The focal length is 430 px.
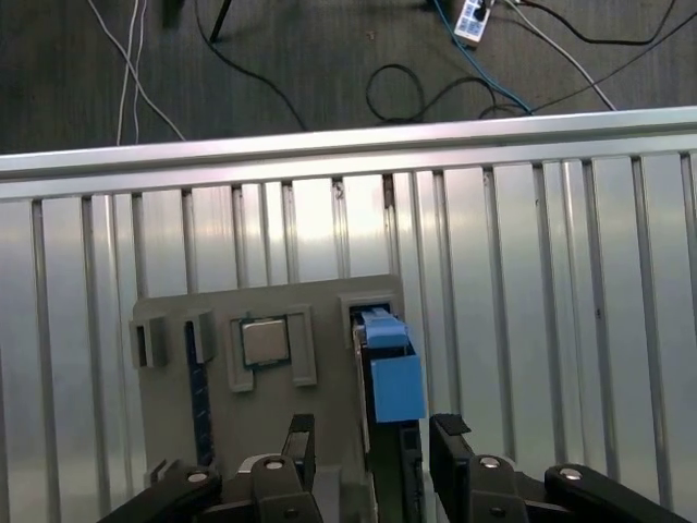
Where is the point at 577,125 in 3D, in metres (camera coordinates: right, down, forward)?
(0.185, -0.112, 0.342)

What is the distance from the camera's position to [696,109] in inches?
13.46

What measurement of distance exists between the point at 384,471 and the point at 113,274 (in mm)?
267

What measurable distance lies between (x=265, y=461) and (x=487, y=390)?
265mm

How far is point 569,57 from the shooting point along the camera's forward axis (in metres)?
1.210

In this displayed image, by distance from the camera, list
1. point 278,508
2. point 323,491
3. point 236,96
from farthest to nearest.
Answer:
point 236,96, point 323,491, point 278,508

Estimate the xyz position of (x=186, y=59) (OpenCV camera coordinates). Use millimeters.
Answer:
(-444, -578, 1198)

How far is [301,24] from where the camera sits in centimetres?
119.8

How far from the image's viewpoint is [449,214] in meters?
0.342

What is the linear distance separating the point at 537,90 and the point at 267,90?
2.482 ft

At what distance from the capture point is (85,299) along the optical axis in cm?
33.9

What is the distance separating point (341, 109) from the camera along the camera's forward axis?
3.925 feet

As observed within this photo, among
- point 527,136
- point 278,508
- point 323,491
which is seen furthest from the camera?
point 527,136

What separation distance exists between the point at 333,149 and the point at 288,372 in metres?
0.177

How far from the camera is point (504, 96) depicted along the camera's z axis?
3.940 feet

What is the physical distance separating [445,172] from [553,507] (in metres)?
0.274

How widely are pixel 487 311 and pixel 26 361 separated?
0.366 meters

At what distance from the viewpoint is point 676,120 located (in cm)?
34.0

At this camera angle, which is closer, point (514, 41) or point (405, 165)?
point (405, 165)

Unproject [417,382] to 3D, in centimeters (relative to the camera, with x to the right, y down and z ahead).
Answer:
(3.0, 4.8, 18.0)

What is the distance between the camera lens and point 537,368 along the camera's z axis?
0.340 meters

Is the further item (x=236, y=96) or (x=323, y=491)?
(x=236, y=96)

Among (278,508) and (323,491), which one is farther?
(323,491)
